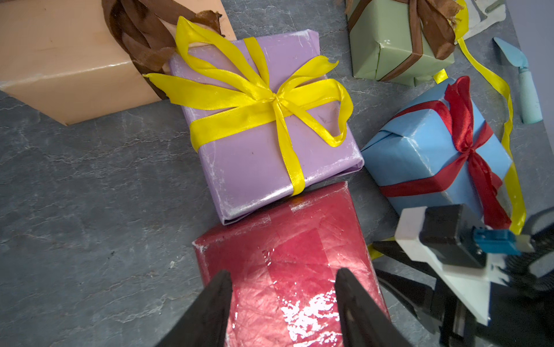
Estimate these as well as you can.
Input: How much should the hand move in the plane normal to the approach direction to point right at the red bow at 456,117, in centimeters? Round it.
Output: To line the gripper up with the red bow at 456,117 in its own frame, it should move 20 centimeters to the right and 4 centimeters up.
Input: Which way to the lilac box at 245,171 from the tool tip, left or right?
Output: Left.
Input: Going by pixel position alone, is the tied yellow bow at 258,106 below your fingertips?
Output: No.
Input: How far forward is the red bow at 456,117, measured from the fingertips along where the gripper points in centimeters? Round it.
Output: About 16 centimeters.
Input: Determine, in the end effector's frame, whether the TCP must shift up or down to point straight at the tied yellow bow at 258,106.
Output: In the tool frame, the vertical direction toward the tied yellow bow at 258,106 is up.
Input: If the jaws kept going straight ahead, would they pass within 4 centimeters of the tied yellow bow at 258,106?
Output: No.
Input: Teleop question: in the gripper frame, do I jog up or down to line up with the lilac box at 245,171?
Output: In the gripper's frame, pointing straight at the lilac box at 245,171 requires the gripper to move up.
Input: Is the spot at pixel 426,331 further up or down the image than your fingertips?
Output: The spot at pixel 426,331 is further down in the image.
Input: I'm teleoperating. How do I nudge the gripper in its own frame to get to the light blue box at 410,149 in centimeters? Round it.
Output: 14 centimeters to the right, 1 centimeter up, 13 centimeters forward.
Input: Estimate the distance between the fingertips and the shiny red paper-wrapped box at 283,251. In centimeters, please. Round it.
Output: About 6 centimeters.
